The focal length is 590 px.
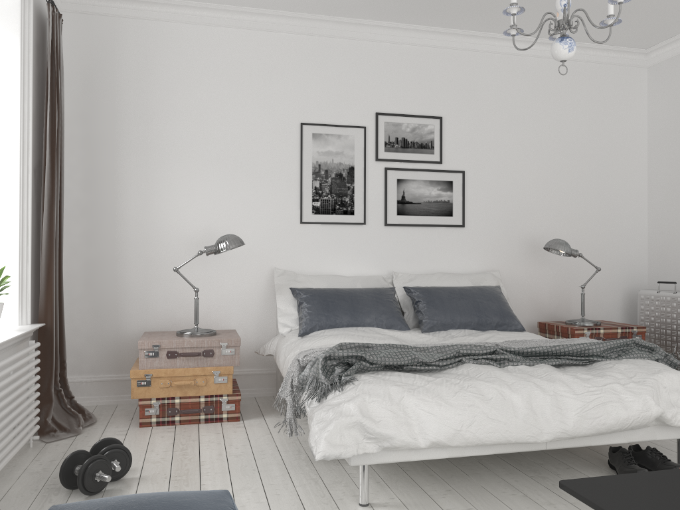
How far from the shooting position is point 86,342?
14.2 feet

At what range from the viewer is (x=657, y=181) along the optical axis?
5.42 meters

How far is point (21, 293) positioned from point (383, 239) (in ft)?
8.78

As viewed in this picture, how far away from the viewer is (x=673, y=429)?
9.36 feet

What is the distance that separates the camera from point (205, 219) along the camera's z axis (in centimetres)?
455

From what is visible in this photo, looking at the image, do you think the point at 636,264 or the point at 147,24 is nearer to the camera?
the point at 147,24

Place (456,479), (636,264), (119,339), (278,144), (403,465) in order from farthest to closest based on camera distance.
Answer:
(636,264), (278,144), (119,339), (403,465), (456,479)

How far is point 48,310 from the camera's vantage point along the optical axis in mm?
3634

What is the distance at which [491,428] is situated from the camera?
8.28 feet

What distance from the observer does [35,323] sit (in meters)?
3.72

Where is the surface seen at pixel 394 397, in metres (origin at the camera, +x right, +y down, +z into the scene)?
(0.23, 0.61, 2.54)

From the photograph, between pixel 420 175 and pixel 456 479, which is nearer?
pixel 456 479

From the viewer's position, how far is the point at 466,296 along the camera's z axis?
4461mm

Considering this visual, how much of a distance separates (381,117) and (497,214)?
4.35 ft

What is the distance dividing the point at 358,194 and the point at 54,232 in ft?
7.50

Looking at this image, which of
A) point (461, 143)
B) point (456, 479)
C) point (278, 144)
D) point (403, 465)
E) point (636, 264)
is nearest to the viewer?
point (456, 479)

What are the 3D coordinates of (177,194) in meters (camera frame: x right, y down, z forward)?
(-1.24, -0.46, 4.50)

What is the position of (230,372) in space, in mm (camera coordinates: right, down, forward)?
(-720, 777, 3881)

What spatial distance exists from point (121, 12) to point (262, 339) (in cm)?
269

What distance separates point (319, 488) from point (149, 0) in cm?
366

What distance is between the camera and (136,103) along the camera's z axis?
4437 millimetres

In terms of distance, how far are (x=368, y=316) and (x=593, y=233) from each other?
2526mm

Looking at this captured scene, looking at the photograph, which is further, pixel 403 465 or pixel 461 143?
pixel 461 143
